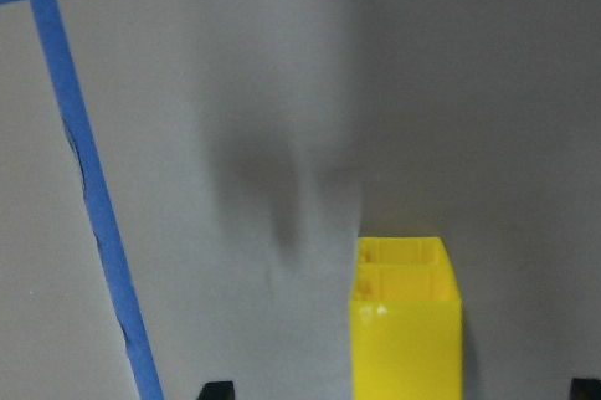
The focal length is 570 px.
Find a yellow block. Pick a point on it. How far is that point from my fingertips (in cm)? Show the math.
Where the fingertips would meet: pixel (405, 389), depth ≈ 16.0 cm
Yellow block: pixel (405, 304), depth ≈ 15.5 cm
Forward = object depth − fingertip depth = 15.5 − 16.0 = -0.5 cm
Right of the fingertips ≈ 0.0 cm
Down from the fingertips ≈ -2.5 cm
Straight-line distance = √(forward² + right² + down²) = √((-0.5)² + 0.0² + (-2.5)²) = 2.5 cm
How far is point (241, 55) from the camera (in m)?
0.198
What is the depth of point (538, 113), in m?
0.197
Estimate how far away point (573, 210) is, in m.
0.203
